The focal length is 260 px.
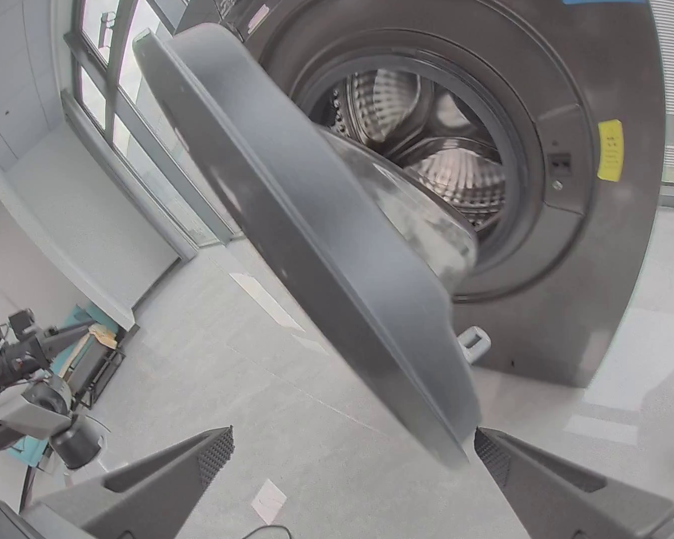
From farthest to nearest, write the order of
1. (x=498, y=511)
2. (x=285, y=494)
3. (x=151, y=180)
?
(x=151, y=180), (x=285, y=494), (x=498, y=511)

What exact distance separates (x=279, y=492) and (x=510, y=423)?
576 millimetres

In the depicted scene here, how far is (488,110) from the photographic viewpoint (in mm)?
197

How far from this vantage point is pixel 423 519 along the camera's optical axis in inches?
13.43

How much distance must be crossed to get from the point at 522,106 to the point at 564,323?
29.9 centimetres

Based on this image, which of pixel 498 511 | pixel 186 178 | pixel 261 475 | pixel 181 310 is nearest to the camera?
pixel 498 511

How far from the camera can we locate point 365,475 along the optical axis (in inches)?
18.27

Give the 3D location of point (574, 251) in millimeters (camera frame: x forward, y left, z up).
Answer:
(222, -259, 27)

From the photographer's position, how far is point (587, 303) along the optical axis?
0.812 ft

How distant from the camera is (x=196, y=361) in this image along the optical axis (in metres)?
1.216

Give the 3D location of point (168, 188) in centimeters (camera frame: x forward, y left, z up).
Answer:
(275.8, 199.7, 99.9)

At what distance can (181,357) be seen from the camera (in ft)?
4.422

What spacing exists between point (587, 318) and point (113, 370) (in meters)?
2.936

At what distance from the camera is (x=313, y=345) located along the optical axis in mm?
870

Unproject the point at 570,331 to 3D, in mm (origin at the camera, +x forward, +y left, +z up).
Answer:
(294, -344, -83)

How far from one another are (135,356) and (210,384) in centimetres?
145.6

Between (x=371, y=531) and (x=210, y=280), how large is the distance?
2085mm

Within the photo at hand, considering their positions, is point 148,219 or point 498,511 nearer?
point 498,511

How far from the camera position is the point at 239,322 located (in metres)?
1.271

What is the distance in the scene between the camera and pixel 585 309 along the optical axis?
254 millimetres

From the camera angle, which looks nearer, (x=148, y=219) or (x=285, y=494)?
(x=285, y=494)

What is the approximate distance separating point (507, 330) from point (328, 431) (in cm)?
49.4

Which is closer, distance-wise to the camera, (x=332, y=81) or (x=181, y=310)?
(x=332, y=81)
